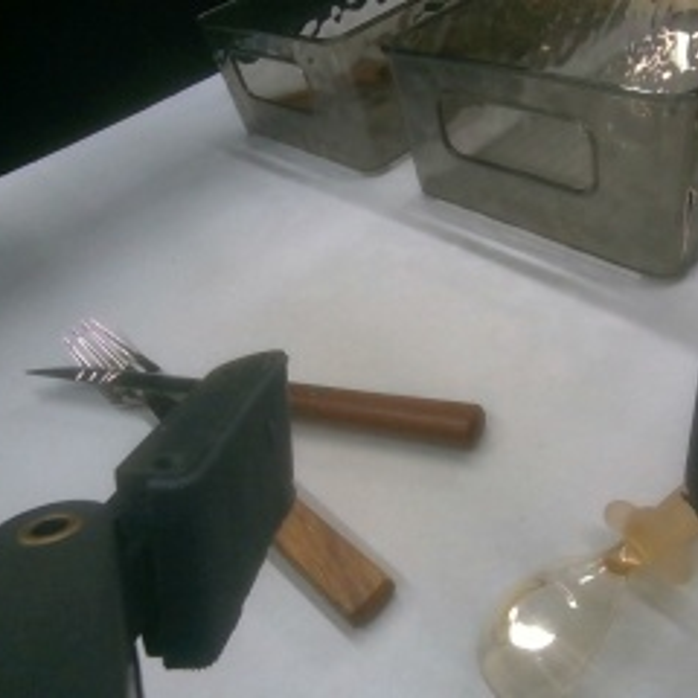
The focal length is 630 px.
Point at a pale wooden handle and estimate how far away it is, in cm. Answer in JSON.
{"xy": [335, 568], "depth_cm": 17.7}
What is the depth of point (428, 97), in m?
0.28
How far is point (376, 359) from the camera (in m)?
0.25
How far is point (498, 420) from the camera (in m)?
0.22
